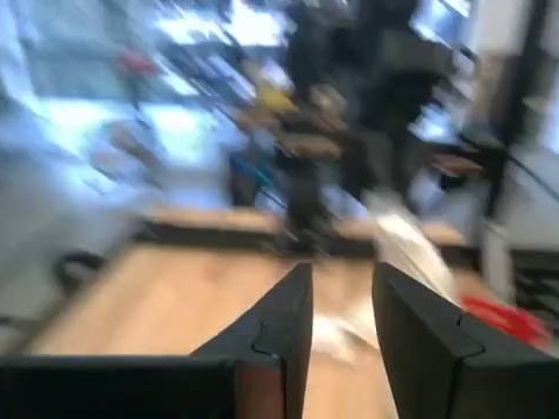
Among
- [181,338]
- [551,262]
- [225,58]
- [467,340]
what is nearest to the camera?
[467,340]

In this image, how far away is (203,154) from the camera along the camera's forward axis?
407.1 centimetres

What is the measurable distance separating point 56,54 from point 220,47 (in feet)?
5.760

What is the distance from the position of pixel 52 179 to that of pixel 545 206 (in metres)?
4.201

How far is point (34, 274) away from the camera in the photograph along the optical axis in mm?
2242

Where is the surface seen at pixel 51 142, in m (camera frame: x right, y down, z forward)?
(-2.386, -0.705, 4.179)

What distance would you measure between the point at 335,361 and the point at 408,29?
44.0 centimetres

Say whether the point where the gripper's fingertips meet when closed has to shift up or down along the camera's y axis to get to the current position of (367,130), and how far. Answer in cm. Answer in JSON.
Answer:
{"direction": "up", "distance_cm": 8.4}

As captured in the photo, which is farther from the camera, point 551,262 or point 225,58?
point 225,58

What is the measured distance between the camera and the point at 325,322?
58.0 centimetres

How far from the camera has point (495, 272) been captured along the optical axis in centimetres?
65.1

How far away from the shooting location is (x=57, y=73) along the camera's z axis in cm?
419.8

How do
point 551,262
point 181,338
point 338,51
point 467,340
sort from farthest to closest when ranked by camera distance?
point 551,262
point 181,338
point 338,51
point 467,340

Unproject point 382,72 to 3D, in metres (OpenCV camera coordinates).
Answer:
(0.081, -0.108, 0.291)

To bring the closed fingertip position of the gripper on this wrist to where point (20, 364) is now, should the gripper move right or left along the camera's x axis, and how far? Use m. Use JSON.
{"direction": "left", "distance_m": 0.043}

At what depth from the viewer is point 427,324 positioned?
2.59 inches

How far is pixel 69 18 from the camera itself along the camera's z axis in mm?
3987

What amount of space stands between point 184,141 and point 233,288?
3.652 m

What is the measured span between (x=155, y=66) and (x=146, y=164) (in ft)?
4.197

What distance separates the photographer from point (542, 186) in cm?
314.2

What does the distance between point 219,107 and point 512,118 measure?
3.723 meters

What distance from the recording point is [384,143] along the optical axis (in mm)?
295

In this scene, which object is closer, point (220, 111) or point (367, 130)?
point (367, 130)

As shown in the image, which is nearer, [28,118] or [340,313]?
[340,313]

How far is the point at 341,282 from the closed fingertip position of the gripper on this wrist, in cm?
61.7

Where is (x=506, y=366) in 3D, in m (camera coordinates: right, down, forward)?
(0.028, 0.020, 0.044)

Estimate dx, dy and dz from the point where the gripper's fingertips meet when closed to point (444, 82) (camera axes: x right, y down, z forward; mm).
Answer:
(110, -121, 179)
